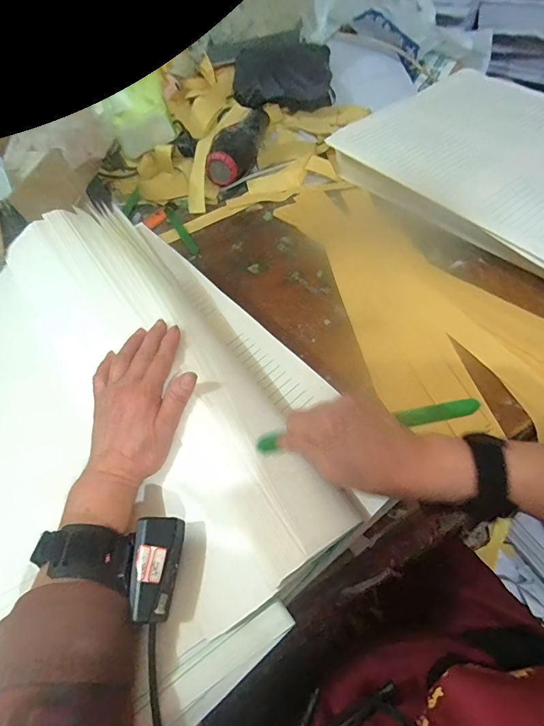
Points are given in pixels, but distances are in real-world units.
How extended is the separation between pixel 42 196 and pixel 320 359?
0.45 meters

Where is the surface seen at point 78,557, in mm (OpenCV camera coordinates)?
(-134, 135, 290)

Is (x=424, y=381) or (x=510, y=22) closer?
(x=424, y=381)

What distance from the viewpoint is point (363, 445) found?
30.6 cm

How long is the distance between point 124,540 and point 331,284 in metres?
0.46

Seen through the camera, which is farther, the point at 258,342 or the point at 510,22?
the point at 510,22

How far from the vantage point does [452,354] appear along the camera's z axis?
1.791 ft

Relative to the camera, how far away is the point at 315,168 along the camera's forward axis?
820 millimetres

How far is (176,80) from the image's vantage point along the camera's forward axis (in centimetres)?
91.2

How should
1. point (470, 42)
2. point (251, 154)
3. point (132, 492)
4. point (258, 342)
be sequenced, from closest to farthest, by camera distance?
point (132, 492)
point (258, 342)
point (251, 154)
point (470, 42)

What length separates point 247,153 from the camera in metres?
0.80

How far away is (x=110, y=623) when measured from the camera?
0.903ft

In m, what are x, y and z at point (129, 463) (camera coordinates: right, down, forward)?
(-0.117, 0.082, 0.342)

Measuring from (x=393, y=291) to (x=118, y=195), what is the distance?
57.9 cm

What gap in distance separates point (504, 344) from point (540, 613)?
3.100 ft

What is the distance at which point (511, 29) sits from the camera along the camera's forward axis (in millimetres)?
1006

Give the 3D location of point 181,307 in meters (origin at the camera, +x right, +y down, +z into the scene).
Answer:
(-0.098, -0.060, 0.451)

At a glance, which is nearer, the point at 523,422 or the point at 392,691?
the point at 392,691

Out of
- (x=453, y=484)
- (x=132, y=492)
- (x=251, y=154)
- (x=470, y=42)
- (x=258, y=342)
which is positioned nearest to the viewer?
(x=453, y=484)

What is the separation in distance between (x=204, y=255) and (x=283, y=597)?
1.814ft

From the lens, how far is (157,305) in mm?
446

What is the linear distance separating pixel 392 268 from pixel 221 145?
400 millimetres

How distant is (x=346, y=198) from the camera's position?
0.76 meters
